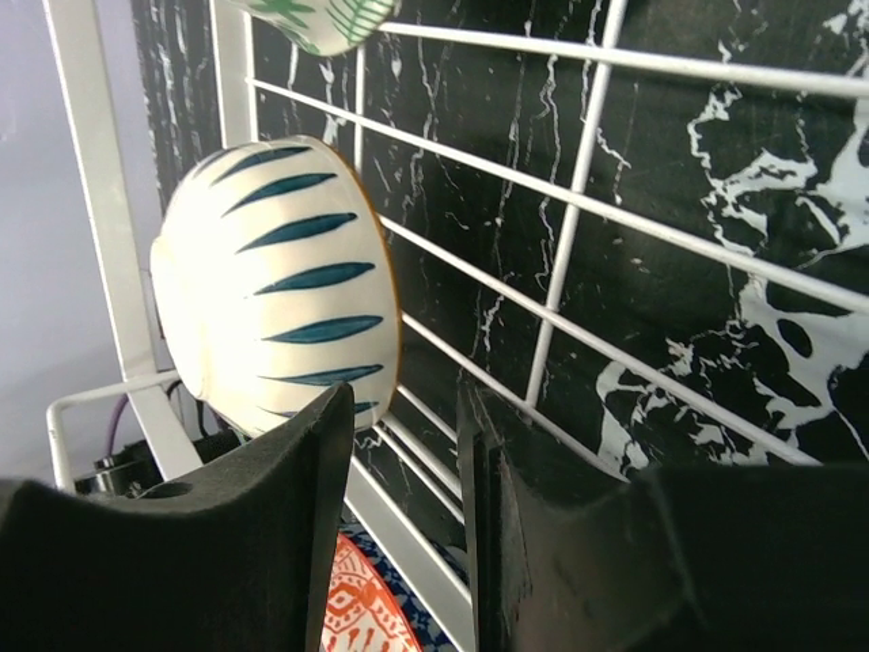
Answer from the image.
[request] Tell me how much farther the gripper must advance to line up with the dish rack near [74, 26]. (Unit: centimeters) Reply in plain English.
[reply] Only counting the approach direction, the dish rack near [74, 26] is forward of the fingertip plane by 10.1 centimetres.
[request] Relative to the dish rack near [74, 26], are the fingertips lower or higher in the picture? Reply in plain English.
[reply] The fingertips are lower in the picture.
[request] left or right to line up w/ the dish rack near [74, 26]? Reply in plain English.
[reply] For alignment with the dish rack near [74, 26], the direction of travel is left.
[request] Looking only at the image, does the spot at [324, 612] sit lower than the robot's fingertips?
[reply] Yes.
